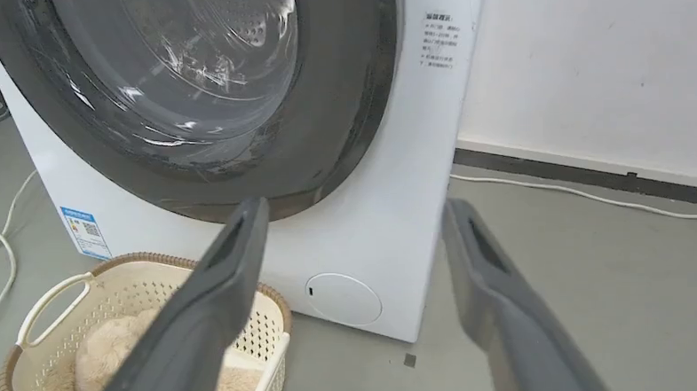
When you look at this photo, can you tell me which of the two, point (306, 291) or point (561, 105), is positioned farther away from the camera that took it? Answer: point (561, 105)
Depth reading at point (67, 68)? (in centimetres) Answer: 50.0
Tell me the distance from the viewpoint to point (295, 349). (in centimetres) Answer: 66.5
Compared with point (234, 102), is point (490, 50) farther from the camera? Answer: Yes
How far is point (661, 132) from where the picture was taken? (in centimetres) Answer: 87.7
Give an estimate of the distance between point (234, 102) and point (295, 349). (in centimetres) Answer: 37.8
